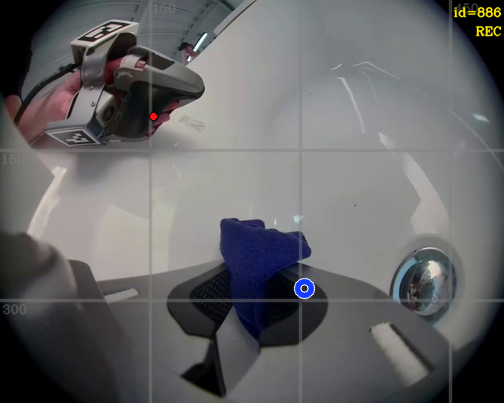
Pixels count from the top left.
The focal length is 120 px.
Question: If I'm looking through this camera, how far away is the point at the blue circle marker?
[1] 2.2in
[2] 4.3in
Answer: [1] 2.2in

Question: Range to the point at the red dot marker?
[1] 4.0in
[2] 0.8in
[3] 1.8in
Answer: [1] 4.0in

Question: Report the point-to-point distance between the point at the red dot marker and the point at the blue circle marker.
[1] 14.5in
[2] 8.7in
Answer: [2] 8.7in

